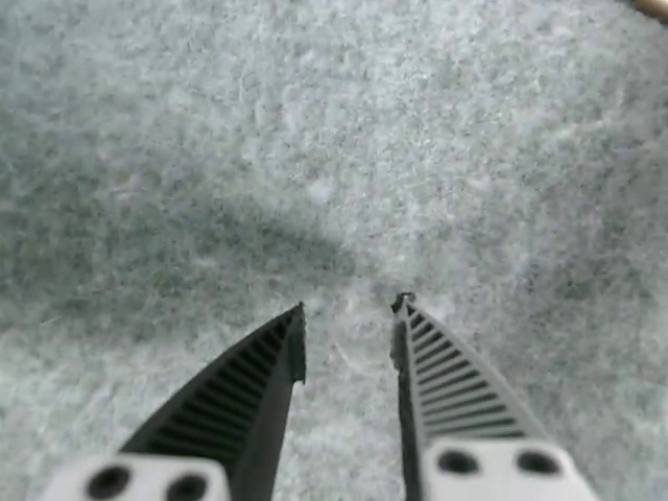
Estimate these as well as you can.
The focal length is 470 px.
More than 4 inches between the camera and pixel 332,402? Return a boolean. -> true
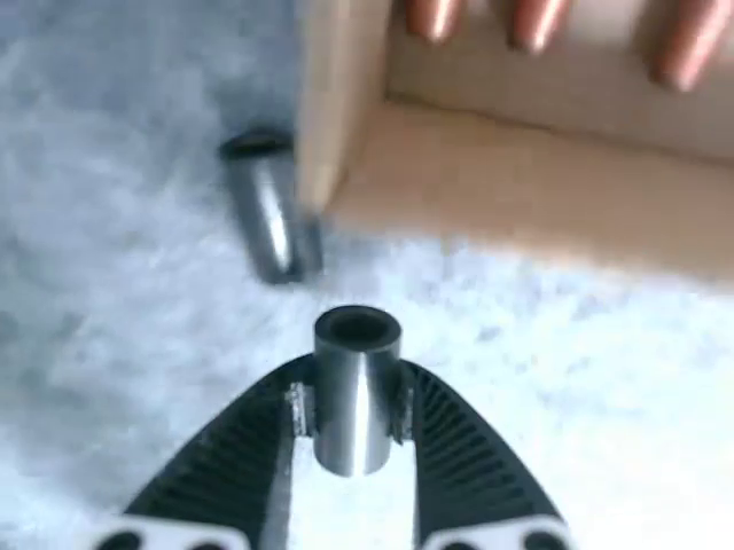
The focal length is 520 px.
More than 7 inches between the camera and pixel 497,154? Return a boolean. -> false
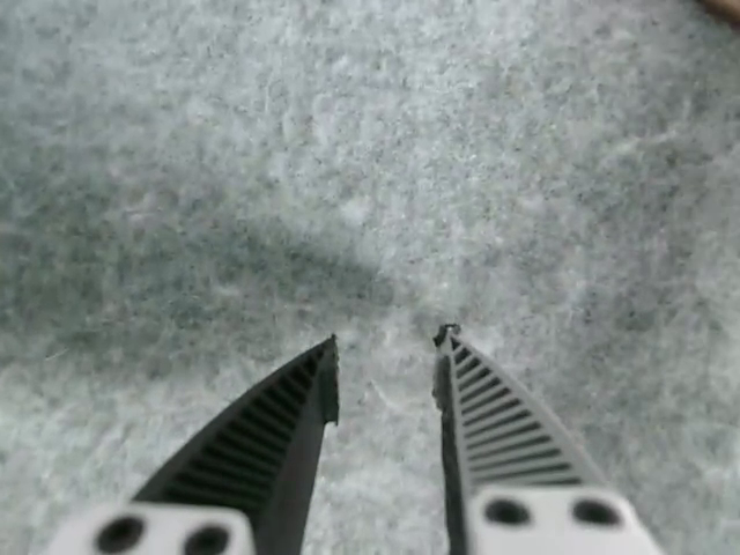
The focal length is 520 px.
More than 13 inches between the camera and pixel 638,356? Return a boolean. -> false
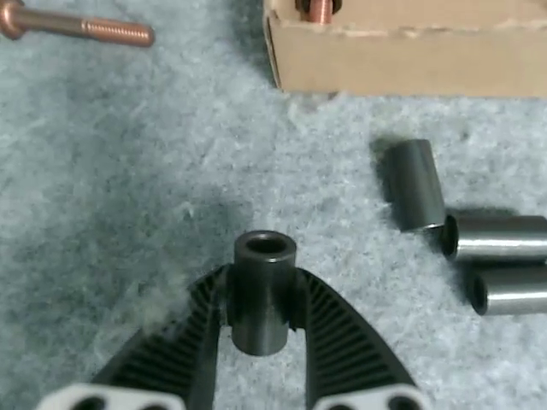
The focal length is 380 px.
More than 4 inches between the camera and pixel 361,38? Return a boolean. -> true
